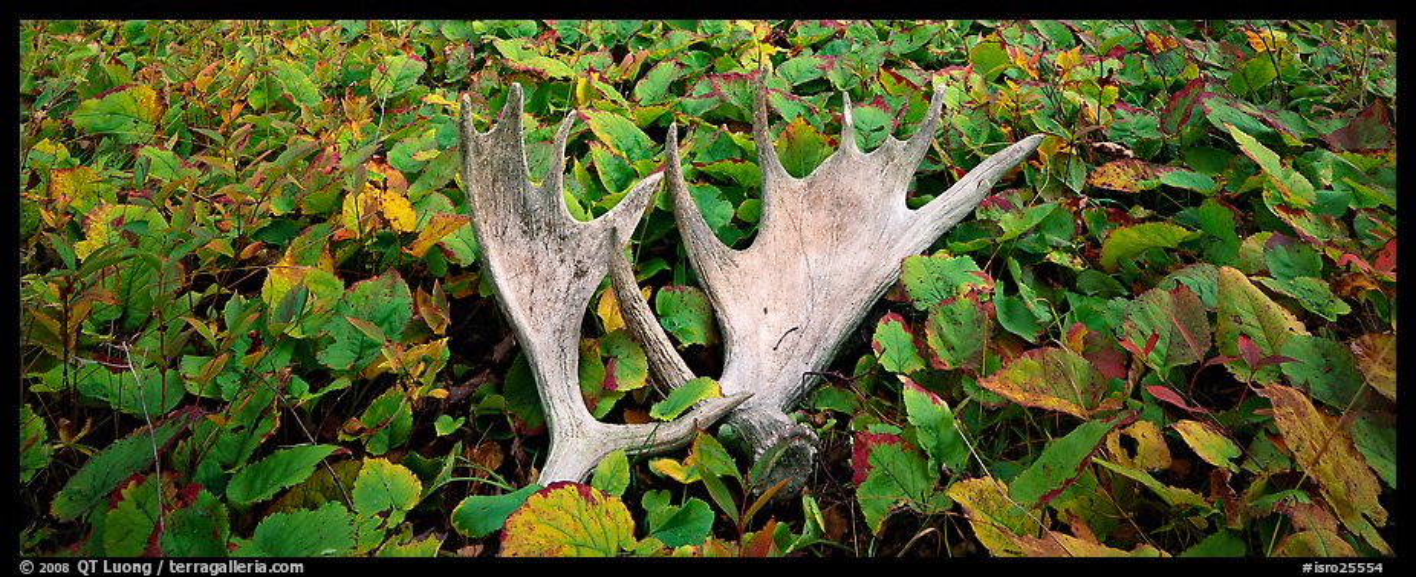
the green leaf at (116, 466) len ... 0.8 feet
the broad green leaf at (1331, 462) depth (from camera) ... 4.4 feet
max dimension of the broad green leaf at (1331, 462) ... 0.9 feet
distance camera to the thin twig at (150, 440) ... 4.7 feet
